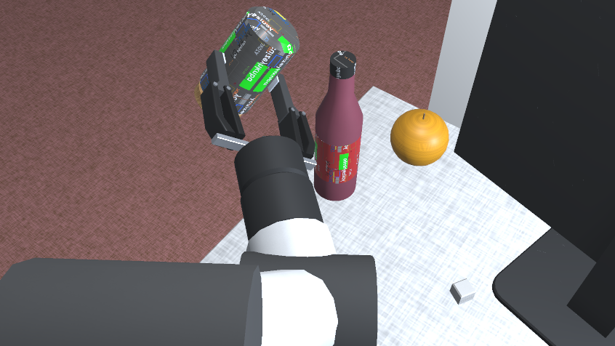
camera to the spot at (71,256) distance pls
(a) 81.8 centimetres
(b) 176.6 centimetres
b
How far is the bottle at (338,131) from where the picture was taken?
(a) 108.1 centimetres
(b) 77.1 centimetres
b
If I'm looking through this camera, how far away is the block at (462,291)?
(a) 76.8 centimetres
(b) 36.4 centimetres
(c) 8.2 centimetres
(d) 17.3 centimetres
a
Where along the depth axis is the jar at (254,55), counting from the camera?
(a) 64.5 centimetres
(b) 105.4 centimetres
a
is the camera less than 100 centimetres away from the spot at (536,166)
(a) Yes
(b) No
a
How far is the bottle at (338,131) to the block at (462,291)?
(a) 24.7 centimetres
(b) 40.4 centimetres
a
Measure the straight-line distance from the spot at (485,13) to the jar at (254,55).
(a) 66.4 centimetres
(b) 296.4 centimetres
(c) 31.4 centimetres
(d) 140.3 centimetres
a
